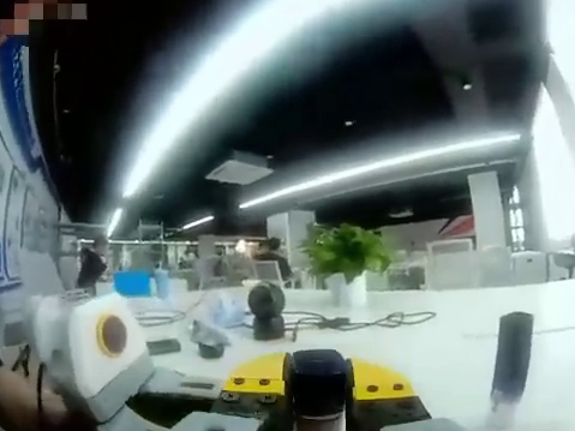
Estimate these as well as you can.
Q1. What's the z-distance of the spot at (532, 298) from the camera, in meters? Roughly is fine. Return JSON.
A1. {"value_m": 0.5}

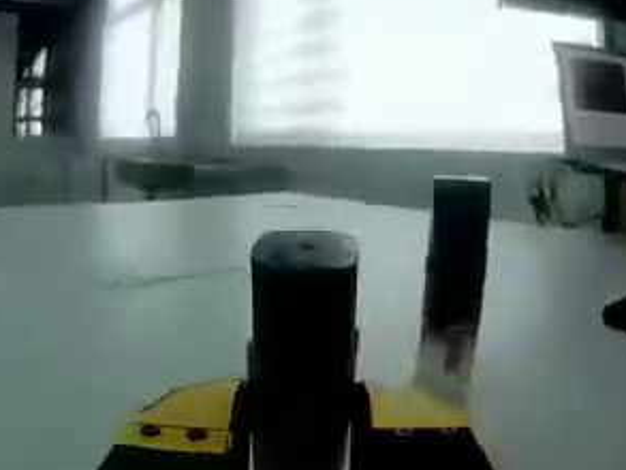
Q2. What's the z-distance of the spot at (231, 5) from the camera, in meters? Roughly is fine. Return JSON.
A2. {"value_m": 2.1}

